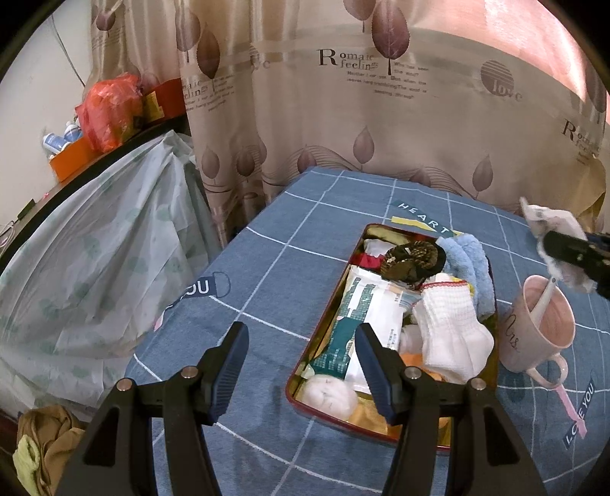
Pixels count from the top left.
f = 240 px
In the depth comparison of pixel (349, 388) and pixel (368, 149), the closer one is pixel (349, 388).
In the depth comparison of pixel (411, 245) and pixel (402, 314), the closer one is pixel (402, 314).
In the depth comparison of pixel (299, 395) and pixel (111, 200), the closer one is pixel (299, 395).
